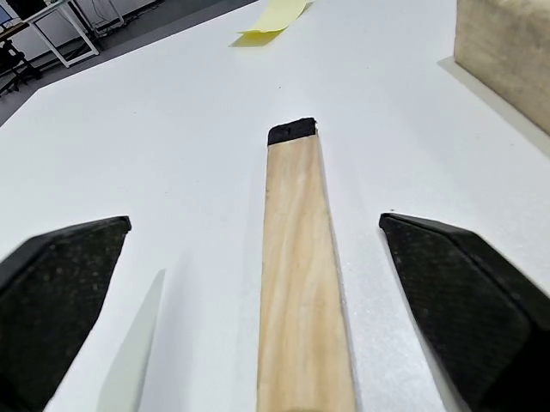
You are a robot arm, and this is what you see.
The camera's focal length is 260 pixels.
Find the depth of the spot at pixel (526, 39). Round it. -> Roughly 4 inches.
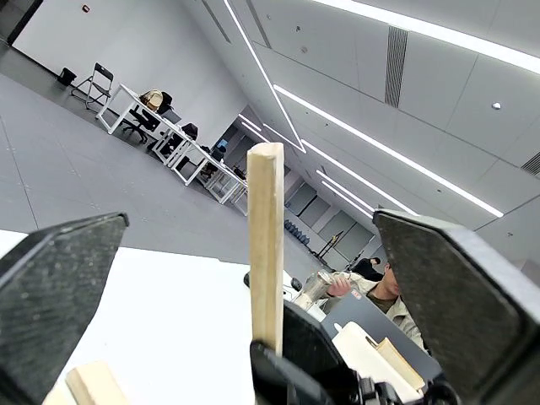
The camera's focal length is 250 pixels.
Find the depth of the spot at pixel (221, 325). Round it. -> Roughly 21 inches.
